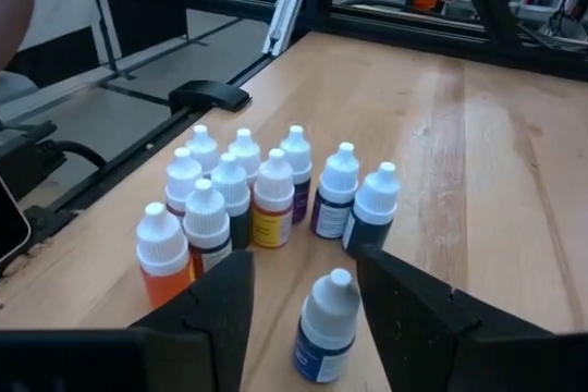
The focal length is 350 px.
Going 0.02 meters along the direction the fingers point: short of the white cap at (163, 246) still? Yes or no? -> no
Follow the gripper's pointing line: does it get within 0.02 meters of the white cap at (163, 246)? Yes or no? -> no
